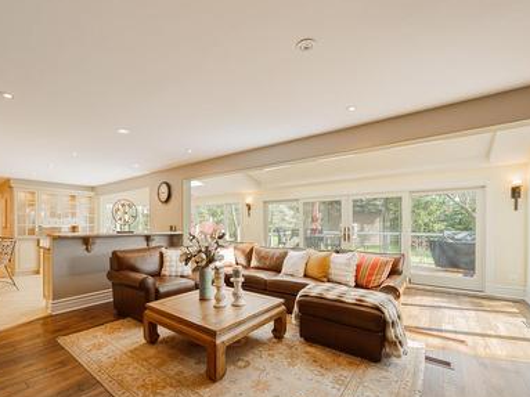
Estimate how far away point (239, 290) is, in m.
2.62
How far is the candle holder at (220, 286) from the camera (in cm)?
258.6
